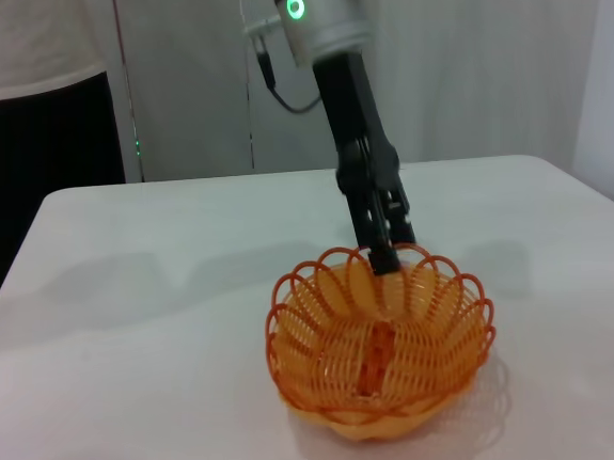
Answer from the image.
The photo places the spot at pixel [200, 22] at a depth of 142.5 cm.
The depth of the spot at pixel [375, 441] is 39.1 cm.
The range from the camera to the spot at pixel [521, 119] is 95.1 cm.
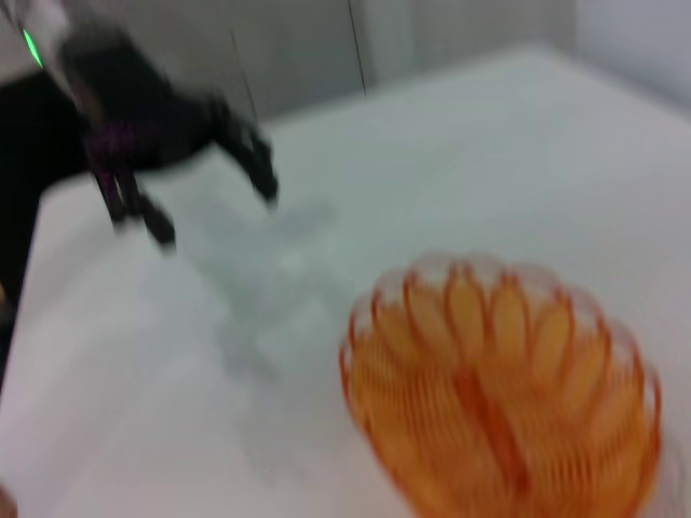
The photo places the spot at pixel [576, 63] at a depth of 76.7 cm.
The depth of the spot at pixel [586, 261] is 47.3 cm.
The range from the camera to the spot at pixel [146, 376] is 46.0 cm.
